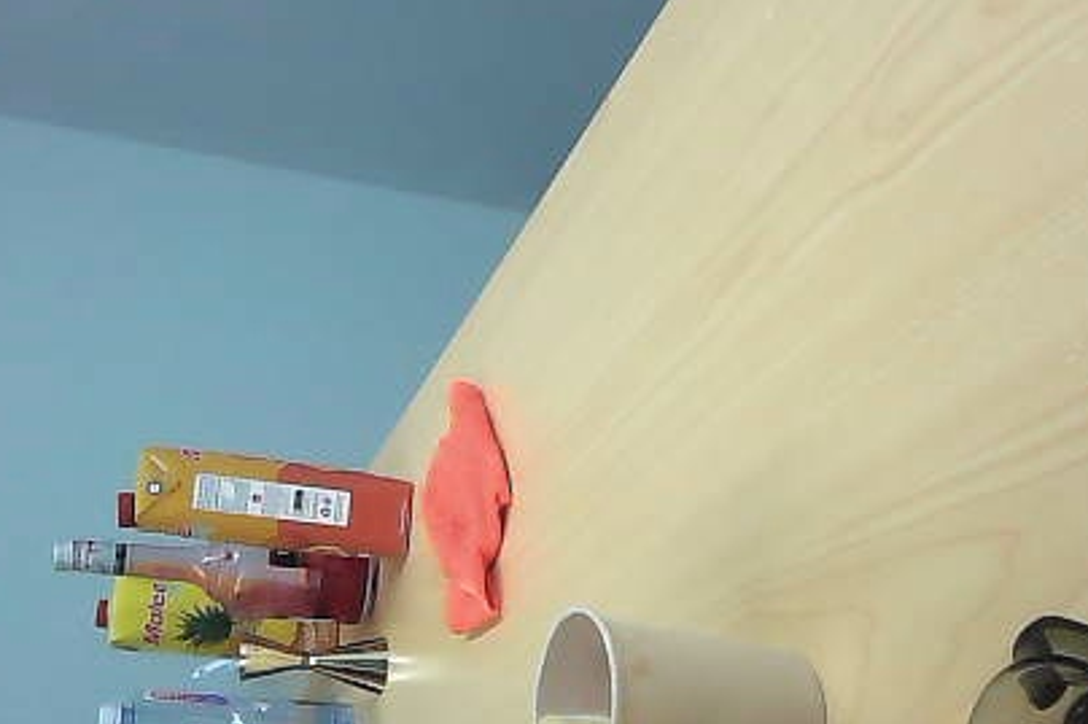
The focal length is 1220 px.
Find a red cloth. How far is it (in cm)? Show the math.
Pixel: (467, 493)
Endpoints: (467, 383), (467, 631)
Apparent span = 631 - 383 = 248 px
True span ≈ 18.6 cm
Distance = focal length * true span / apparent span = 1220 * 18.6 / 248 = 91.5 cm
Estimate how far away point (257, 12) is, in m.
2.195
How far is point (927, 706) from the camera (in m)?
0.413
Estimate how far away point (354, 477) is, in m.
1.065
